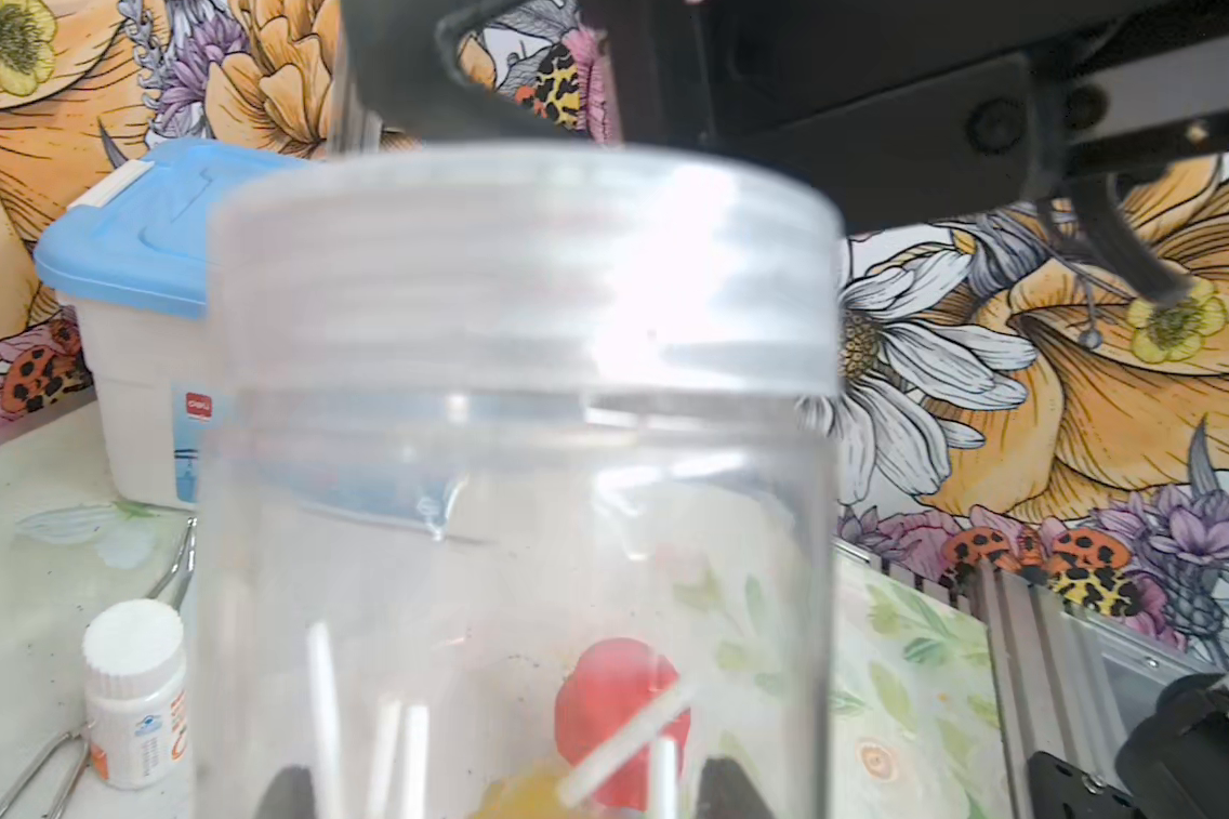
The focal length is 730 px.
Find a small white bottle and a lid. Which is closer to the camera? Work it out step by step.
Small white bottle: pixel (134, 648), depth ≈ 33.7 cm
Lid: pixel (119, 251), depth ≈ 42.1 cm
Depths: 33.7 < 42.1
Closer to the camera: small white bottle
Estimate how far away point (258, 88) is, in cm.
68.9
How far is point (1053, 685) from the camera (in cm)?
56.9
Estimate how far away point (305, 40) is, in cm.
71.8
